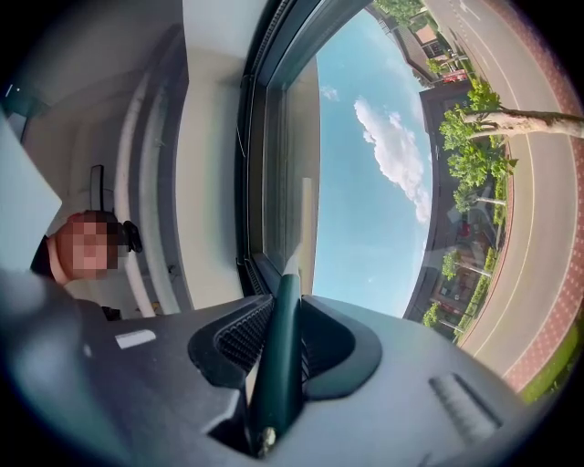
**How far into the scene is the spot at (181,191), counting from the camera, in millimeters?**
459

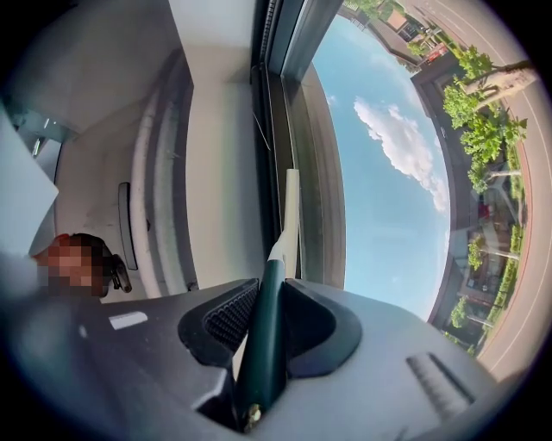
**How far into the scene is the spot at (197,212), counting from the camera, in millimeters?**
393

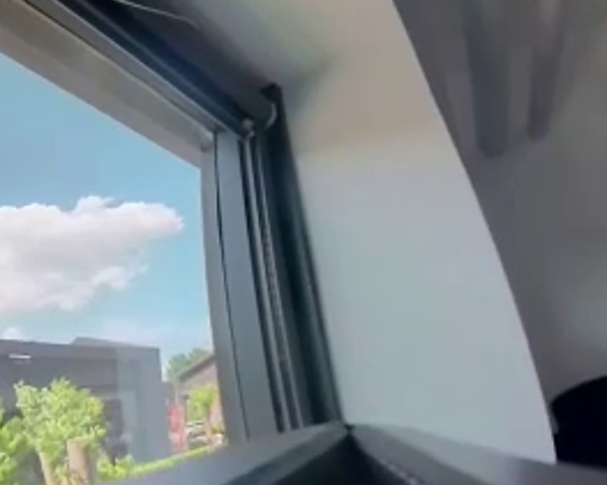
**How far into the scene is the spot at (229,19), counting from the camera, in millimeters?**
474

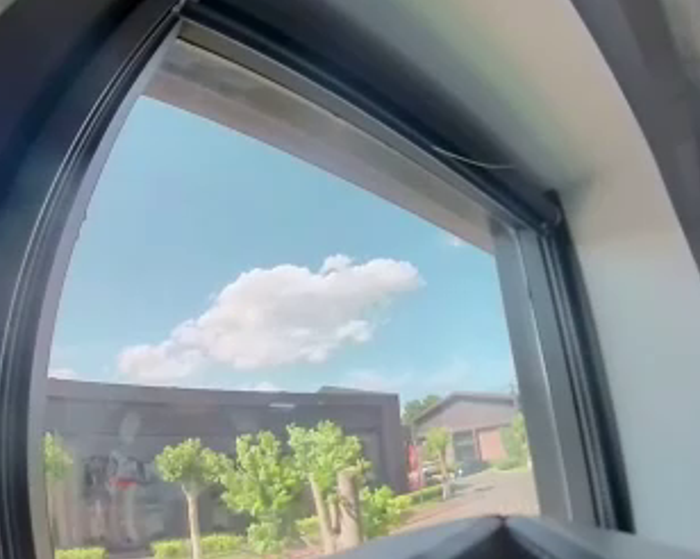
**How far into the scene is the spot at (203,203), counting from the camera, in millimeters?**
467

